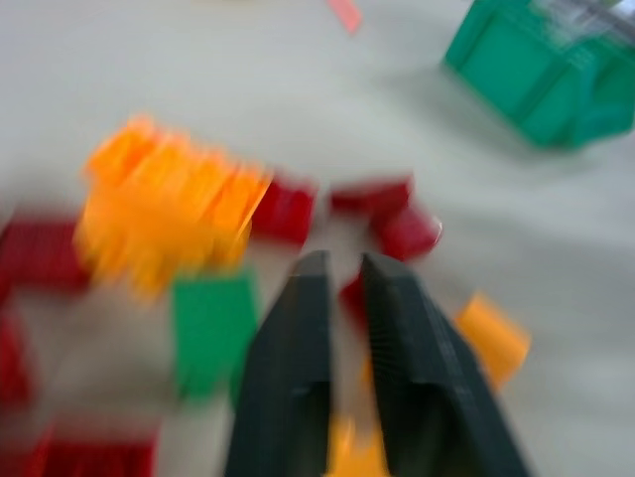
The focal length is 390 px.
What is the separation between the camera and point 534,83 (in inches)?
13.71

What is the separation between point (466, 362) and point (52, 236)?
16.0cm

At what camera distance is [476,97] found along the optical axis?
1.182 feet

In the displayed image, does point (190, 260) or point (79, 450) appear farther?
point (190, 260)

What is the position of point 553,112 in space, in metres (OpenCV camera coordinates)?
(0.208, -0.112, 0.341)

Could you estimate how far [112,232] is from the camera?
15.4cm

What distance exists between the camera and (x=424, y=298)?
7.4cm

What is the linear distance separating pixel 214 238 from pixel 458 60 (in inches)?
13.91

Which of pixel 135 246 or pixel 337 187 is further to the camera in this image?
pixel 337 187

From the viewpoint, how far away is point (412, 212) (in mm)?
222

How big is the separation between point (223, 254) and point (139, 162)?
2.01 inches

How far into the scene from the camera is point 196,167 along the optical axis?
16.6 cm

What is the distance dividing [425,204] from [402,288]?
0.571 feet

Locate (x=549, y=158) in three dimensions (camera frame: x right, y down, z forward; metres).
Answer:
(0.195, -0.069, 0.326)

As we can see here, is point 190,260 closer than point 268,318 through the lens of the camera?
No

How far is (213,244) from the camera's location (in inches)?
6.14

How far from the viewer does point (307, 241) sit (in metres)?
0.199
